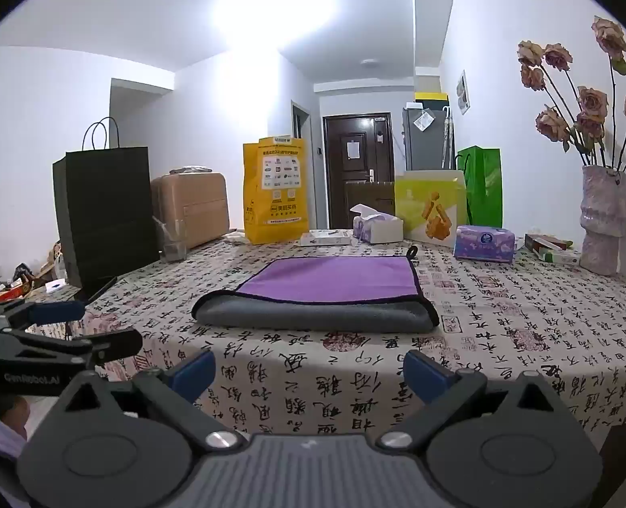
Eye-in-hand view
Is the dark door @ (358, 169) or is the tablecloth @ (510, 314) the farther one from the camera? dark door
For this image, determine the depth of the spot at pixel (225, 293). I need it in cm. Digits only. 37.7
i need the depth for the spot at pixel (270, 314)
I need it in cm. Digits only. 33.9
Estimate the distance from the camera to the spot at pixel (134, 160). I need it in cm. Digits only. 64.8
120cm — is the spot at pixel (234, 55) closer than that to the camera? Yes or no? no
